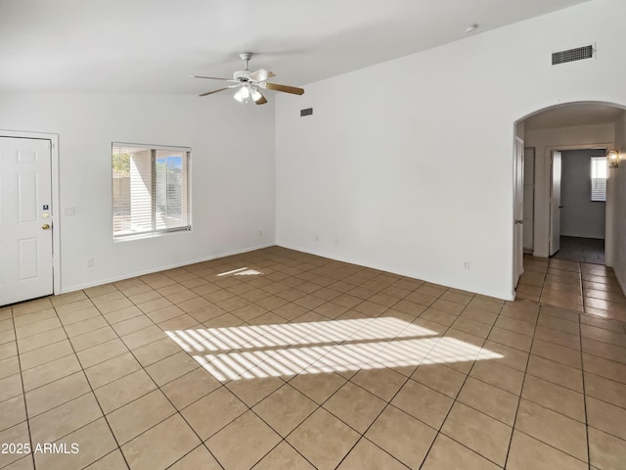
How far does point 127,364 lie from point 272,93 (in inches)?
230

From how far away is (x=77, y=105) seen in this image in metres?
4.31

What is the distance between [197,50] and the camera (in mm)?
3363

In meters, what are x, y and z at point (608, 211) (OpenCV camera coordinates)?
(5.25, -0.41, 5.54)

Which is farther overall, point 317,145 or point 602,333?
point 317,145

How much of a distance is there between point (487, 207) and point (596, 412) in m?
2.61

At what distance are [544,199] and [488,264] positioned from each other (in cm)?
339

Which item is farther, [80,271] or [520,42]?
[80,271]

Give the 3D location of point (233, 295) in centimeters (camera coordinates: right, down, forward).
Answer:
(-111, 83, 434)

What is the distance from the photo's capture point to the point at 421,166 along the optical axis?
4742 millimetres

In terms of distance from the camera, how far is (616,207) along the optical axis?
16.4ft

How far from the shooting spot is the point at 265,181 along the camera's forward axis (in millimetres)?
6996

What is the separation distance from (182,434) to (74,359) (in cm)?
155

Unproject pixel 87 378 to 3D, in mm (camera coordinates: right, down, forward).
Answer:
(-1821, 1157, 2523)

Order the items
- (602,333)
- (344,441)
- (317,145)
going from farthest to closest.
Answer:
1. (317,145)
2. (602,333)
3. (344,441)

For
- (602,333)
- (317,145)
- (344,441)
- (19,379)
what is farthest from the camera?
(317,145)

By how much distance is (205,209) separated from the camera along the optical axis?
601 centimetres

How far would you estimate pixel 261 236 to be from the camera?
7.07 m

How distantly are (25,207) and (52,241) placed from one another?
0.53m

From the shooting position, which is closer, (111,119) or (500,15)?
(500,15)

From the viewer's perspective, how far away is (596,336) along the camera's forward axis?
10.3 ft

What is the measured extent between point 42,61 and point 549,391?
203 inches

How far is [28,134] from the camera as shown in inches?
155
